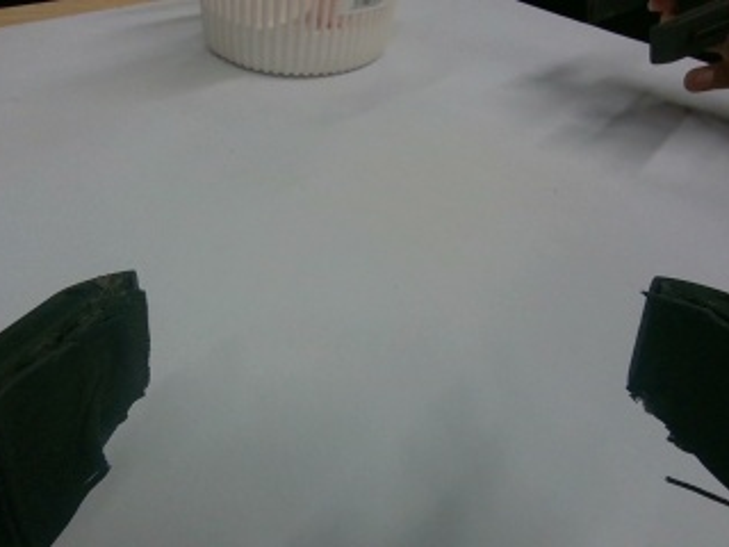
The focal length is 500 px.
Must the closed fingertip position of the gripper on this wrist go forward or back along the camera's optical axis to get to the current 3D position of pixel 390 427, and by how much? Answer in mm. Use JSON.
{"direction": "forward", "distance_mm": 53}

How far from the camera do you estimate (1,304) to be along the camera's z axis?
6.93 inches

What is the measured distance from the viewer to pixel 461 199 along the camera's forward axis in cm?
27.2

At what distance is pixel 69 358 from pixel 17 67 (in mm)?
336

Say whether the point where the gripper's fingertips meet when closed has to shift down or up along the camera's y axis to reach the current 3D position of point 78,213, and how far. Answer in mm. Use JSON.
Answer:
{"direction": "up", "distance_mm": 35}

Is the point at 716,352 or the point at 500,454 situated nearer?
the point at 716,352

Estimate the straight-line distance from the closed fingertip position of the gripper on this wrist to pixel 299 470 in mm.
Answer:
70

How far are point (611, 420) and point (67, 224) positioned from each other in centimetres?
23.5

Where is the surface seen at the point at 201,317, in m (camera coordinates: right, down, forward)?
(-0.063, 0.017, 0.187)

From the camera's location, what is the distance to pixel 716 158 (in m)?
0.357

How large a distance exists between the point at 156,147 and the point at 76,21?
0.198 metres

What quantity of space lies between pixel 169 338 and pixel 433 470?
0.338 ft

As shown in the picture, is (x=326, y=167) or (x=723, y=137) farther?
(x=723, y=137)

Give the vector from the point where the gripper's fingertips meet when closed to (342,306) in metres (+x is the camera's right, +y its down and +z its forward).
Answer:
(-0.013, 0.006, 0.089)

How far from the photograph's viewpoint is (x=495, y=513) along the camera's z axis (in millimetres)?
152

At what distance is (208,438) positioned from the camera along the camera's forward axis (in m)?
0.154

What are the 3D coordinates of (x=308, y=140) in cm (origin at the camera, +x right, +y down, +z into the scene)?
(-3.3, -7.9, 29.2)

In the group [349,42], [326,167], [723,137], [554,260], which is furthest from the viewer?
[723,137]

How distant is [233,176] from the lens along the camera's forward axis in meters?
0.255

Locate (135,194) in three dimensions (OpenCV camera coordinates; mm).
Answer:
(-110, -38, 232)

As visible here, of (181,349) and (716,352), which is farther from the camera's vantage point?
(181,349)

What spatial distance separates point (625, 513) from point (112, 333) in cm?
16.2

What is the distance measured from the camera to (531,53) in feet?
1.500

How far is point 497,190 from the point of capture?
28.4cm

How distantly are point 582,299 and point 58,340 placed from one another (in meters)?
0.216

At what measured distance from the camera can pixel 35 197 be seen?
220mm

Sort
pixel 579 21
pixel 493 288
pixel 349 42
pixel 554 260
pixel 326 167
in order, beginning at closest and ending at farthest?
pixel 493 288
pixel 554 260
pixel 326 167
pixel 349 42
pixel 579 21
